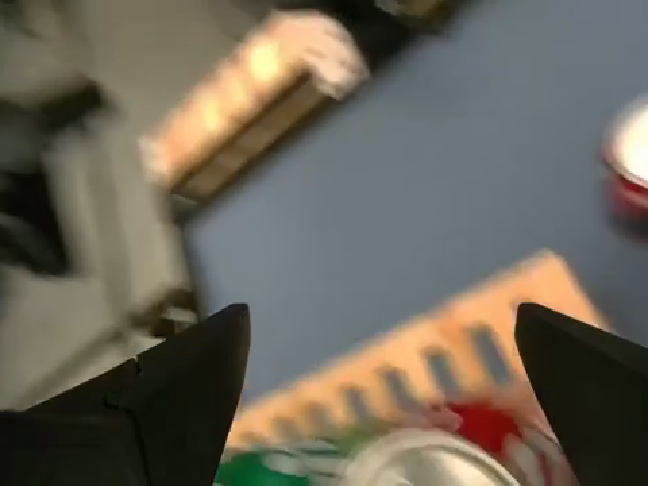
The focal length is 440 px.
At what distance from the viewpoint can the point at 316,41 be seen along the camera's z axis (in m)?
0.482

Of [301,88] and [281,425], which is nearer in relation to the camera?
[281,425]

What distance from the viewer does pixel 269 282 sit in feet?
1.720

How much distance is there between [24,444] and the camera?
42 mm

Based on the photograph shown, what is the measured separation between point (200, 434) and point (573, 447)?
71 millimetres

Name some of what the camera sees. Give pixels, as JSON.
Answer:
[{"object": "green can", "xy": [278, 465]}]

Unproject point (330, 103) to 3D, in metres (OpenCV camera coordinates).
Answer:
(0.008, -0.164, 0.515)

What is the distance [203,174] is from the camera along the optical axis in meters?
0.590

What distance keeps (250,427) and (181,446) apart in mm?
262

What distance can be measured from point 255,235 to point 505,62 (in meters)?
0.337

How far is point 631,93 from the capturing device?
13.49 inches

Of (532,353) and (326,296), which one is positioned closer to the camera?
(532,353)

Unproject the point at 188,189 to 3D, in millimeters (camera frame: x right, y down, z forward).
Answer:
(-185, -73, 608)

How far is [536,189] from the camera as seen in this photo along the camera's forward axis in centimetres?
37.1

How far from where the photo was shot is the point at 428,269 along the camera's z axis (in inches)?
16.37

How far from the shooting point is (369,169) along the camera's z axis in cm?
47.5

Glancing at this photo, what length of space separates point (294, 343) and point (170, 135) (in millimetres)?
342

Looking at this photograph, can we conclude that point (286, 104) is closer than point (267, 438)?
No
